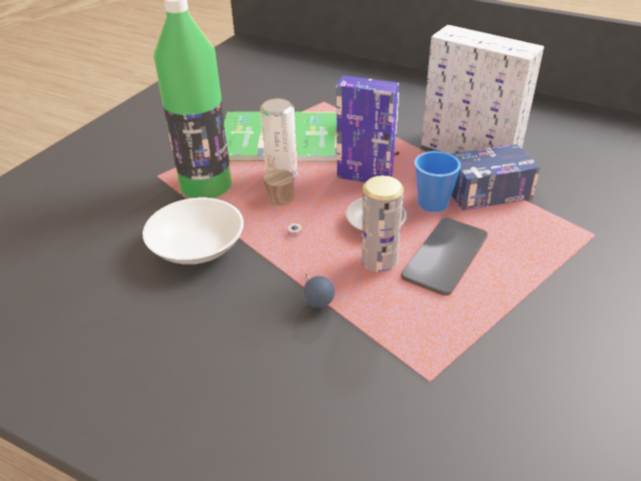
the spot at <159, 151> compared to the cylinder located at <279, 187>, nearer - The cylinder located at <279, 187>
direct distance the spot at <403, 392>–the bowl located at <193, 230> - 0.421 m
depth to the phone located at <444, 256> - 0.889 m
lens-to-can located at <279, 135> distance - 0.992 m
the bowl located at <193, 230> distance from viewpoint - 0.954 m
